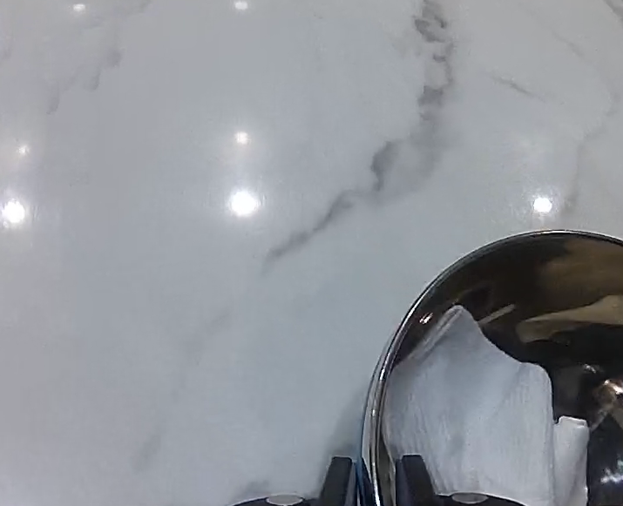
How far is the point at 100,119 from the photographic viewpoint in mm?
257

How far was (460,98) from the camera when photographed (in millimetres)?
288

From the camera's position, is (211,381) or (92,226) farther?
(92,226)

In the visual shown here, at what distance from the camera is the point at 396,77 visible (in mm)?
288

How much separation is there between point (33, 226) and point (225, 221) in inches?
2.89

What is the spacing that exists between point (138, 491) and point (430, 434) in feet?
0.304

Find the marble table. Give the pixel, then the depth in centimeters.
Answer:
(105, 172), 24.4 centimeters

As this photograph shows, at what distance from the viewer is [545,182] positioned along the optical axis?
0.270m

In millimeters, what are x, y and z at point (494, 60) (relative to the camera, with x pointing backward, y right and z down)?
(-305, 89, -97)

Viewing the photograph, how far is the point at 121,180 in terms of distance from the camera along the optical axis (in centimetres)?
24.3

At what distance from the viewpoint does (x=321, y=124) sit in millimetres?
268

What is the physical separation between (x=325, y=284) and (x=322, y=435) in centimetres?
5.5

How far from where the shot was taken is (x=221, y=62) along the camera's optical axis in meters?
0.280

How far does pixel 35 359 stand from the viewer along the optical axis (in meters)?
0.204

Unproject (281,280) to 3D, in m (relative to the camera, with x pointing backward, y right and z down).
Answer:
(-0.230, -0.011, 0.010)

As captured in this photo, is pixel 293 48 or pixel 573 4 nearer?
pixel 293 48

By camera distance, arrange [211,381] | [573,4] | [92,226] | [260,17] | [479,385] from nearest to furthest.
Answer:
[479,385]
[211,381]
[92,226]
[260,17]
[573,4]

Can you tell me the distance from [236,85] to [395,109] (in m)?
0.069
